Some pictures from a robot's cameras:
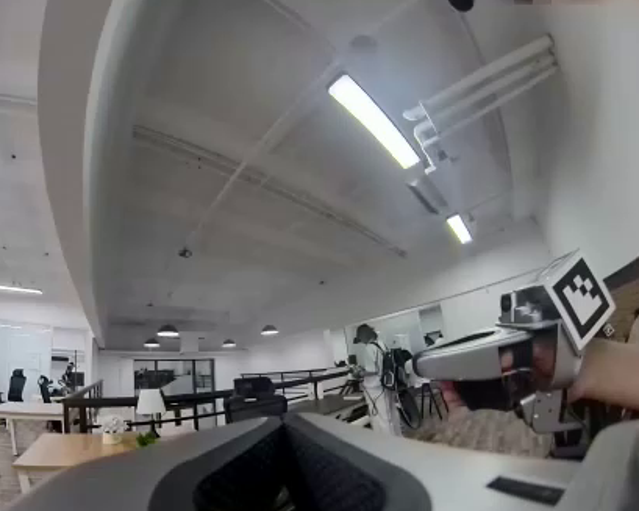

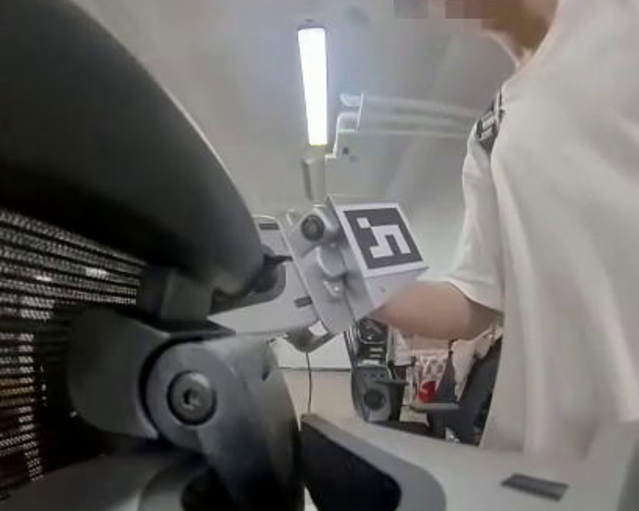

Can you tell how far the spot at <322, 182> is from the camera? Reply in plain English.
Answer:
It's 9.9 ft away.
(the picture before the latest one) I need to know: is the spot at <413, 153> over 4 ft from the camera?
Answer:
yes
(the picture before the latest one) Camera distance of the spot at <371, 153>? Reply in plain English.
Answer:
Close to 8.5 ft.
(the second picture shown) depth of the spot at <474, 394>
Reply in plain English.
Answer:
The spot at <474, 394> sits about 3.1 ft away.
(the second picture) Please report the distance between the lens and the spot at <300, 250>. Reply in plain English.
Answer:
That's 0.5 ft.
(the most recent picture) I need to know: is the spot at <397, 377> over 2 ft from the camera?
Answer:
yes
